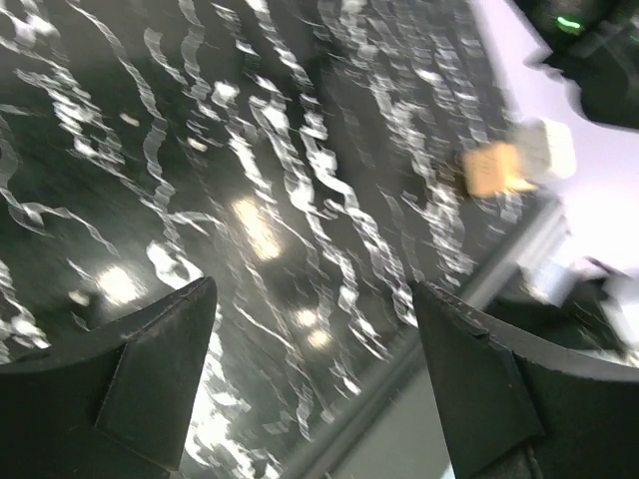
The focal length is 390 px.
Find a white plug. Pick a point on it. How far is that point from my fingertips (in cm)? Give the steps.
Where the fingertips would meet: pixel (315, 293), depth: about 14.9 cm
White plug: pixel (542, 140), depth: about 43.5 cm
Ahead = object depth - fingertip depth = 43.5 - 14.9 = 28.6 cm
Right of the fingertips: about 25.2 cm
Down from the fingertips: about -13.6 cm
Distance = sqrt(ahead^2 + right^2 + down^2) = sqrt(28.6^2 + 25.2^2 + (-13.6)^2) = 40.5 cm
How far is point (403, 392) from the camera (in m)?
0.400
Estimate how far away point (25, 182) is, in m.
0.234
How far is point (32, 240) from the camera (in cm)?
23.4
